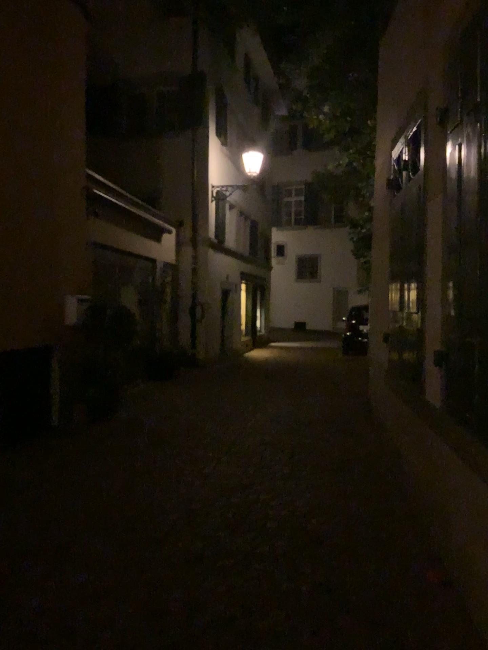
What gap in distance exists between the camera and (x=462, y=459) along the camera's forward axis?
10.1ft

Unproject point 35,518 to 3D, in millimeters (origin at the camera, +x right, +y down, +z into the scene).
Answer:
(-1421, 1372, 3740)

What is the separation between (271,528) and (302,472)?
120cm

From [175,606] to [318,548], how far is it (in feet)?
3.33

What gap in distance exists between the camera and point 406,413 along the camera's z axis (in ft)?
14.5

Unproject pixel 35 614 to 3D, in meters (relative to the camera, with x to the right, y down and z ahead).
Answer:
(-1.01, 1.45, 2.66)

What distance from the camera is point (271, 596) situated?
285cm

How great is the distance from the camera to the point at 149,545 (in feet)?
11.2

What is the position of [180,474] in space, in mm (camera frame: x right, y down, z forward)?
(-544, 1368, 4754)

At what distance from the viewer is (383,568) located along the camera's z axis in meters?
3.12

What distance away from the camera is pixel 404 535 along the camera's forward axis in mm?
3533

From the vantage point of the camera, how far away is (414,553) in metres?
3.29

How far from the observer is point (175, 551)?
335 centimetres

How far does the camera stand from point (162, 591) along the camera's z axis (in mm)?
2906
